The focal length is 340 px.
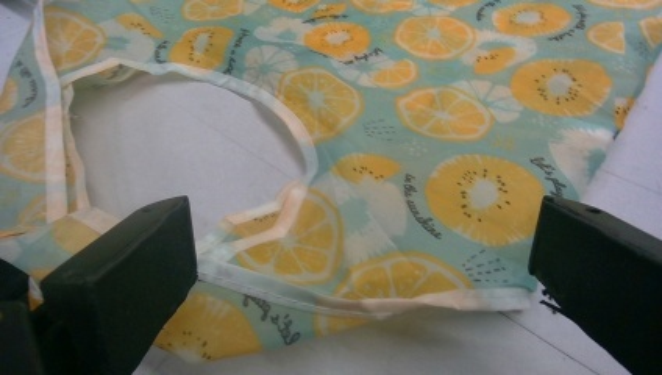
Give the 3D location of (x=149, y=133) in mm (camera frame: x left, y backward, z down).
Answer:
(108, -202, -32)

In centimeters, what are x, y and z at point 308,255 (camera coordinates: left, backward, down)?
(0.9, -13.7, 2.8)

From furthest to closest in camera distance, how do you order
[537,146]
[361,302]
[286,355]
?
[537,146], [286,355], [361,302]

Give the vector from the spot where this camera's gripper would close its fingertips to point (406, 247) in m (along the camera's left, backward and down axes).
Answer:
(-0.020, -0.018, 0.017)

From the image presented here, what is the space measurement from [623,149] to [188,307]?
214 mm

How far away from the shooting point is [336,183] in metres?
0.153

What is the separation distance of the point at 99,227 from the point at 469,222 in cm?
13.9

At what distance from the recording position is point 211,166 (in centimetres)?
18.5

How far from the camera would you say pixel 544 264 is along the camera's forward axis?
0.086 m

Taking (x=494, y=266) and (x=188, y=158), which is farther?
(x=188, y=158)

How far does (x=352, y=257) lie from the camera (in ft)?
0.432

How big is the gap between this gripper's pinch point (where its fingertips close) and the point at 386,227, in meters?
0.030

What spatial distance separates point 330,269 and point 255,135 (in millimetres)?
98

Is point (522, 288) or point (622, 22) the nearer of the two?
point (522, 288)

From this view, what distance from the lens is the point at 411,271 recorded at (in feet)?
0.403

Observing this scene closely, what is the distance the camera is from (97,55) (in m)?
0.213

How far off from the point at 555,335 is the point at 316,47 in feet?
0.660

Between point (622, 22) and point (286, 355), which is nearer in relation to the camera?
point (286, 355)

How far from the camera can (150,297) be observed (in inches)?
2.73

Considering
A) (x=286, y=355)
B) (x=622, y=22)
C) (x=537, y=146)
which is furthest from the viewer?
(x=622, y=22)

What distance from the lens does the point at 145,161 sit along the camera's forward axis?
0.190m

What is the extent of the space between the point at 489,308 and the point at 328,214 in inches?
2.72

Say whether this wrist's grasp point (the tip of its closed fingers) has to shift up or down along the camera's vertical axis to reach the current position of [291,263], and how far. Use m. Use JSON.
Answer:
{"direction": "down", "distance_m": 0.023}

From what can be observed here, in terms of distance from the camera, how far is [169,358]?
125 millimetres

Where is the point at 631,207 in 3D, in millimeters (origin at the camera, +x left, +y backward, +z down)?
(-139, -156, 9)

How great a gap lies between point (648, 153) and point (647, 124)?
0.021 m

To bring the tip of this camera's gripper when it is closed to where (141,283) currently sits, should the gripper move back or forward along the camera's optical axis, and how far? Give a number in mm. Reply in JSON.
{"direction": "back", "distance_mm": 46}
